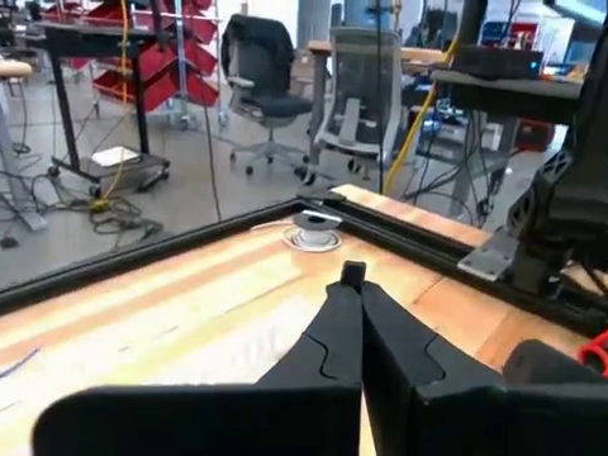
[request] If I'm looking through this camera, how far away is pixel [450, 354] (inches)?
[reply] Roughly 2.6 inches from the viewpoint.
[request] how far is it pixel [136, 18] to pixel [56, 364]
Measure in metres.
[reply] approx 3.013 metres
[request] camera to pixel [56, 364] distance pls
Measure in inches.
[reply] Somewhere near 14.5 inches.
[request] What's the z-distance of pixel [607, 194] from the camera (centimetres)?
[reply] That's 38.7 centimetres.
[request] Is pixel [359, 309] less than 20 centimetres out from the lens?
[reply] yes
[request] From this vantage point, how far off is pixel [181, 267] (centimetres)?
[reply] I'd say 52.4 centimetres.
